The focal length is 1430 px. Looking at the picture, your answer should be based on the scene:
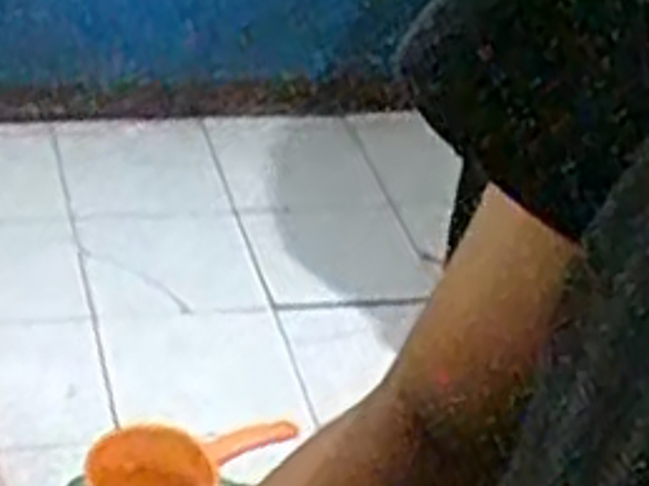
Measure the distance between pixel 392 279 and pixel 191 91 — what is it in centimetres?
49.9

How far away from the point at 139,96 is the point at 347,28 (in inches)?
15.56

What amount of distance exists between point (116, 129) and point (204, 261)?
41.1cm

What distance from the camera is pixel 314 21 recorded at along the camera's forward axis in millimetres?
2572

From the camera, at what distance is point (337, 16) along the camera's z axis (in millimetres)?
2598

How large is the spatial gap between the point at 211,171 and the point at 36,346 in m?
0.56

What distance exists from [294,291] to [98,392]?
1.220ft

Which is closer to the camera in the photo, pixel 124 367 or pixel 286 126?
pixel 124 367

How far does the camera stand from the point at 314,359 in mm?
2161

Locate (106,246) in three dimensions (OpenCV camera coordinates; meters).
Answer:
(-0.353, 0.006, 2.302)

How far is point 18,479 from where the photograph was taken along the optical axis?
6.215ft

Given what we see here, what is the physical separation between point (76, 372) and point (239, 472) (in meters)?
0.64

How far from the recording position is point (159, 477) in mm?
1428

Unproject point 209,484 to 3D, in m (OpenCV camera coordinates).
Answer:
(-0.116, 0.245, 1.431)

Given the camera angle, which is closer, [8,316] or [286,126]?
[8,316]

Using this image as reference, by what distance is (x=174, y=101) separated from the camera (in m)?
2.58

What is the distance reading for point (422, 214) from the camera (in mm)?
2630

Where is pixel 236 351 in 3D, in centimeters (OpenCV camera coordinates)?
(-13.2, 16.4, 213.7)

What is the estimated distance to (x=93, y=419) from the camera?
200.5 centimetres

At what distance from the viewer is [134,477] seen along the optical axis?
4.686 ft
